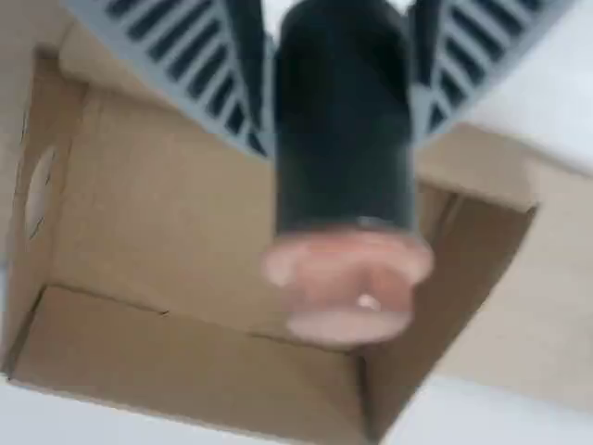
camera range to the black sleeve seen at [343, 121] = 10 cm.
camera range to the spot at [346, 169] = 9 cm.
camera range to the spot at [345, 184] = 9 cm.
